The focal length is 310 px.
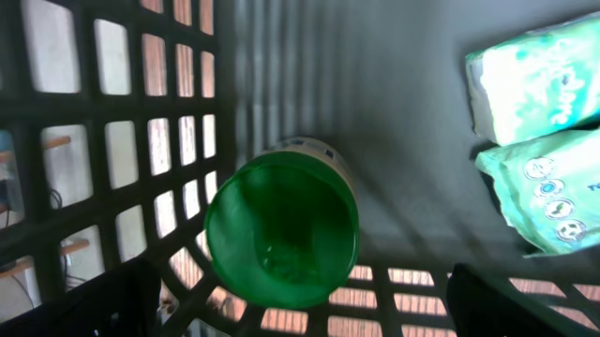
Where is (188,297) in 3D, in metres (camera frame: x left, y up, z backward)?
(0.053, -0.060, -0.142)

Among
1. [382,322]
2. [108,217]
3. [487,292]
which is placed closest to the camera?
[487,292]

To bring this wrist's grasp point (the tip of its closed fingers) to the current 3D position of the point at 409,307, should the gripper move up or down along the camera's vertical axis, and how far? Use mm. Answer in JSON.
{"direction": "down", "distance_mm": 40}

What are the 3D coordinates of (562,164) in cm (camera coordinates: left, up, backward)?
(-13.9, 0.3, -16.0)

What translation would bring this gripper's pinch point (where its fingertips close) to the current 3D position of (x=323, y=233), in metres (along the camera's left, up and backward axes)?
(-0.010, 0.007, -0.030)

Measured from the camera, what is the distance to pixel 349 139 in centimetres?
19.7

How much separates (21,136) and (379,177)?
174mm

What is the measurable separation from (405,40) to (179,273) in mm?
179

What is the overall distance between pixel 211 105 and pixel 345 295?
13.3 cm

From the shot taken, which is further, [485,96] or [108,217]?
[485,96]

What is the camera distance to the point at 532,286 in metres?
0.179

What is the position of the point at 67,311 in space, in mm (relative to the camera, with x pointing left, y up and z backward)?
(49, -30, -63)

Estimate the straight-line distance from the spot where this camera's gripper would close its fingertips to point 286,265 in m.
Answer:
0.035

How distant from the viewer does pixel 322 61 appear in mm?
189

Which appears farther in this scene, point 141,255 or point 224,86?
point 224,86

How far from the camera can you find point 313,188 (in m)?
0.123

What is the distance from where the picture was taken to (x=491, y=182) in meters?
0.190

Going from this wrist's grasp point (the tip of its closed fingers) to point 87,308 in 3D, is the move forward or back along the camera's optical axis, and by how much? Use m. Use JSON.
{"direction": "back", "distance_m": 0.027}

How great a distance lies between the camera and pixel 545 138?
0.530 ft

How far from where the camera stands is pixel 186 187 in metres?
0.159

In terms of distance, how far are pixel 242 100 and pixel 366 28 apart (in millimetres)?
88

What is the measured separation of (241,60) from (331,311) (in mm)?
156

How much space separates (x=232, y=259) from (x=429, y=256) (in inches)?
5.50

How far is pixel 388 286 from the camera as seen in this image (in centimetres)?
17.7

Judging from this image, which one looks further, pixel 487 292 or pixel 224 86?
pixel 224 86

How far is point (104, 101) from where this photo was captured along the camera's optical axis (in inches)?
4.20

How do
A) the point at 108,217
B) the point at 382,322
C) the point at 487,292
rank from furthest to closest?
the point at 382,322, the point at 108,217, the point at 487,292
